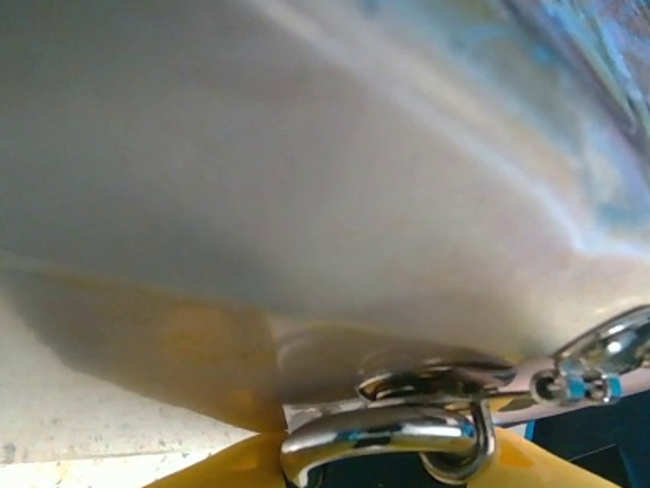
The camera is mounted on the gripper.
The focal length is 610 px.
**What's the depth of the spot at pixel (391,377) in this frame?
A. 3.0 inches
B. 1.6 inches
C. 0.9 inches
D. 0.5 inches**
A

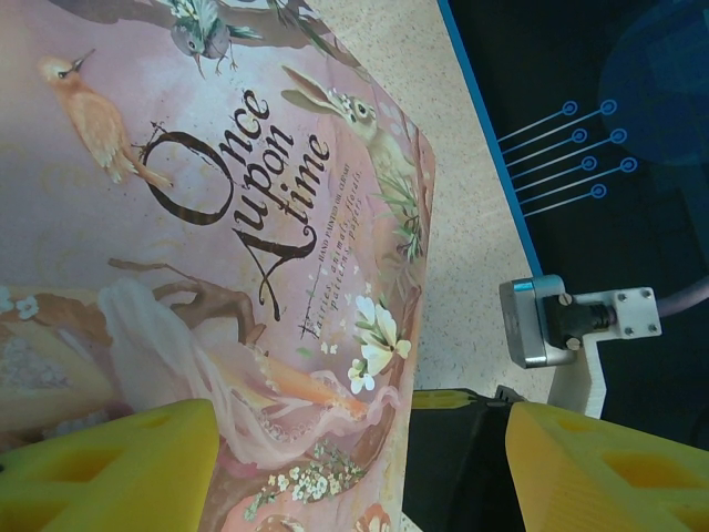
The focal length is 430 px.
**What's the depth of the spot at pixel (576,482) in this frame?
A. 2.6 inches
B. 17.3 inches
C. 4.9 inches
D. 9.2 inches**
A

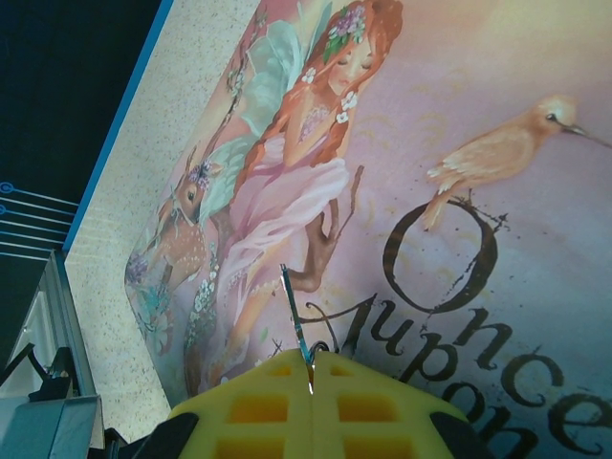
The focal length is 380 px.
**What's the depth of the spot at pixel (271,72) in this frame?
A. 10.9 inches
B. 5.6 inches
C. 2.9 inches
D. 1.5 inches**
B

